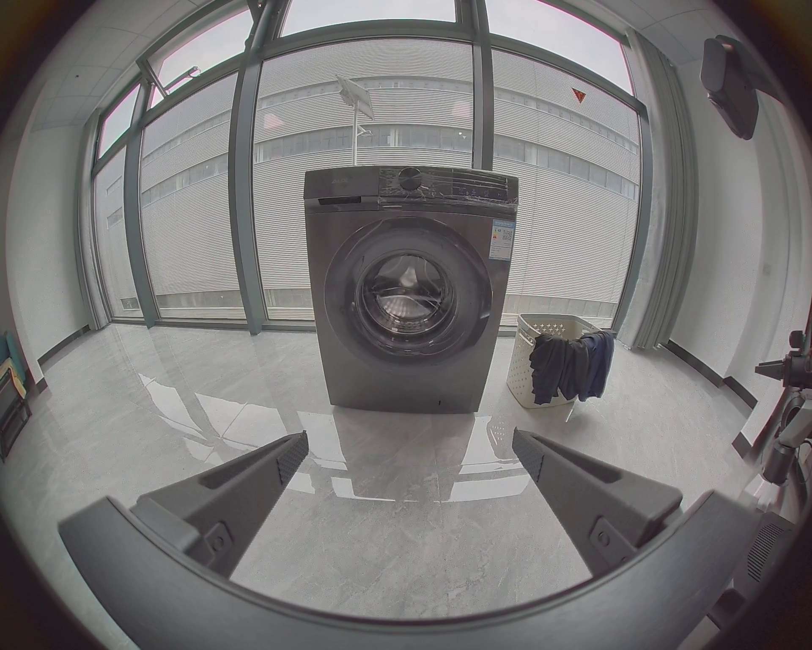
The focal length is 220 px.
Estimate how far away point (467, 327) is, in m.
0.662
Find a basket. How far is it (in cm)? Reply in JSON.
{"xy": [565, 326], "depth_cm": 93.4}
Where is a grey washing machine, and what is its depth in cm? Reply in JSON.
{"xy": [410, 249], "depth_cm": 56.8}
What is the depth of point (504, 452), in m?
0.654
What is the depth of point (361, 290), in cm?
62.8
